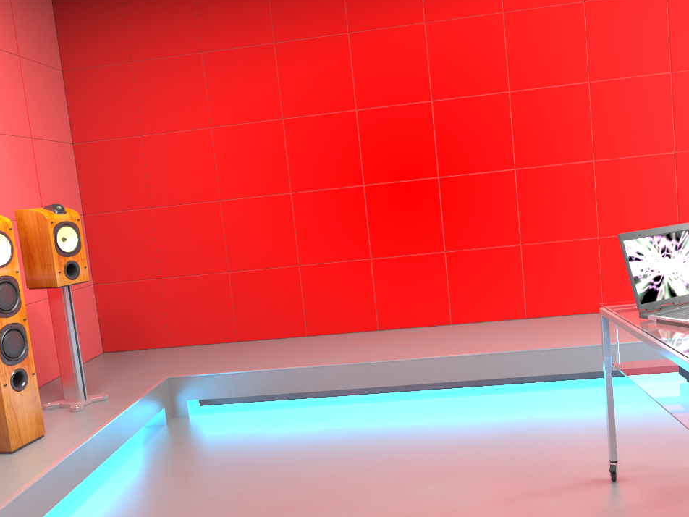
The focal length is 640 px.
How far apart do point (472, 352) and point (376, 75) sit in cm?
192

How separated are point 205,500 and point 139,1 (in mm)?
3307

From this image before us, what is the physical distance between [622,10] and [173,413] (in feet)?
12.2

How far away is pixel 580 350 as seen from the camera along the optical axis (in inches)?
138

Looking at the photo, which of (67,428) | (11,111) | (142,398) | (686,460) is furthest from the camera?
(11,111)

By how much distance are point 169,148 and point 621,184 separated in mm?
3018

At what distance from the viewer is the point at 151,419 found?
3.69 m

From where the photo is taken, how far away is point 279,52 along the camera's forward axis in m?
4.28

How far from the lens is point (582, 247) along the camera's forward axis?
4.23 metres

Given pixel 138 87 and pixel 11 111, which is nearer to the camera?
pixel 11 111

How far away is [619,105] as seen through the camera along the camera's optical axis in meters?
4.11

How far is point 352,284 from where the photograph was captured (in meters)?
4.40

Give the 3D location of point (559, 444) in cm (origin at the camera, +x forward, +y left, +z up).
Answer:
(285, -96, -83)

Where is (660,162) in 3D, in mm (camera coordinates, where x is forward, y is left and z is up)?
(4126, -2024, 614)

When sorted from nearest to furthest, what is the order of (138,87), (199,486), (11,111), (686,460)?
(686,460) → (199,486) → (11,111) → (138,87)

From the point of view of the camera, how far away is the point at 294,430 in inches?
133

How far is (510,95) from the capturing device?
4.17 meters

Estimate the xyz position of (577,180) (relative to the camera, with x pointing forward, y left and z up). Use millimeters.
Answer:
(4186, -1514, 506)

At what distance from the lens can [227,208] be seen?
443 centimetres

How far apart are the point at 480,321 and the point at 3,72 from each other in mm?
3343

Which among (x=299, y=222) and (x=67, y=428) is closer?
(x=67, y=428)

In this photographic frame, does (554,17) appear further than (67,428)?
Yes

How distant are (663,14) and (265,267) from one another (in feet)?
9.92
